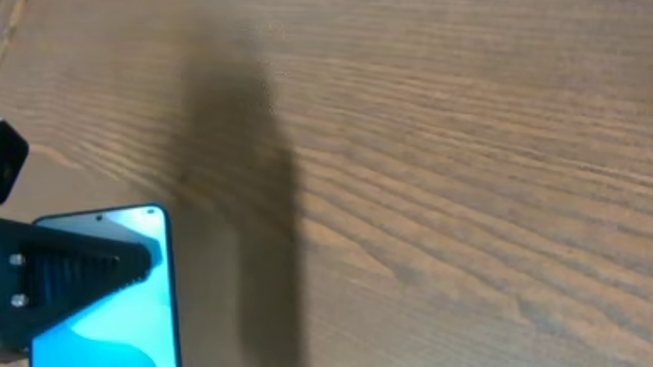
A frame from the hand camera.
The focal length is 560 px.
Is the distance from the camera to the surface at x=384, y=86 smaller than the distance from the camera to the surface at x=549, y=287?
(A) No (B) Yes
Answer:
(A)
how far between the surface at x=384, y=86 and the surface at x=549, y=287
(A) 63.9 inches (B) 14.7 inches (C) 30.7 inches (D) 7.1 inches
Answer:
(D)
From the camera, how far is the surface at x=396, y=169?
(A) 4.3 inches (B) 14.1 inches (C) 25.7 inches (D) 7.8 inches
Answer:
(B)
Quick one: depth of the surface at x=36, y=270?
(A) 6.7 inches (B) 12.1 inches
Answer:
(B)
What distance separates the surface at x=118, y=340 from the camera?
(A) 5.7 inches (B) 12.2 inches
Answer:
(B)
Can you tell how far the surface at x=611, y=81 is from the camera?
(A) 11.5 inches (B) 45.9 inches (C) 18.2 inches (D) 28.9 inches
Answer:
(A)
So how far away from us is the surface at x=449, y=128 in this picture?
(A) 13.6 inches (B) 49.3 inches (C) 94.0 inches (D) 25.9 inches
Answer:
(A)
